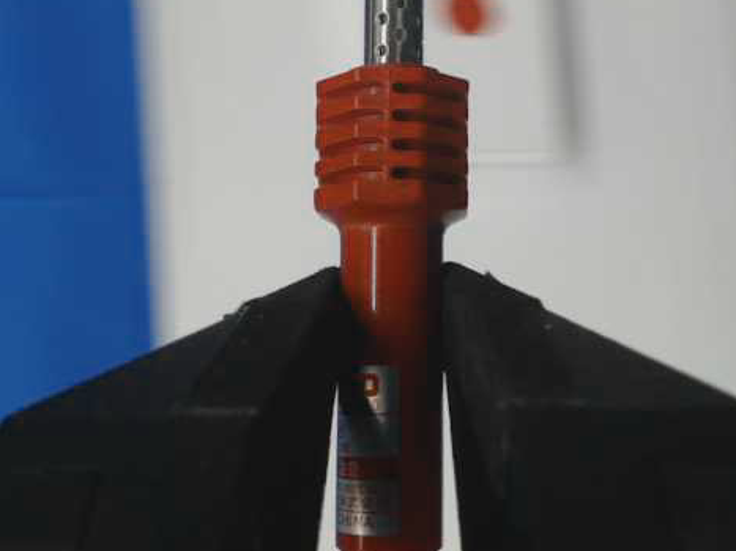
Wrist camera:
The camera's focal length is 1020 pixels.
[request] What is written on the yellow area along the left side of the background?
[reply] The area along the left side is blue, not yellow, and no writing is visible on it.
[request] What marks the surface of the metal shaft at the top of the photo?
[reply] Small round holes or dimples
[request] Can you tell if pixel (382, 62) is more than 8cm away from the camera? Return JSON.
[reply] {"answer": true}
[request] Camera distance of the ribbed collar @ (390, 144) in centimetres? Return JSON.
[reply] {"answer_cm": 15.2}
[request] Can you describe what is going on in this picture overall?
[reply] Two black gripper fingers hold an upright orange-red tool handle with a grooved collar and a silvery label. A metal shaft rises from its top. The blurred background is mostly white, with a blue area on the left and a small red-orange spot near the top.
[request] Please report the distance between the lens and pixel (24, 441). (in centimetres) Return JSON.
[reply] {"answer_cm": 8.1}
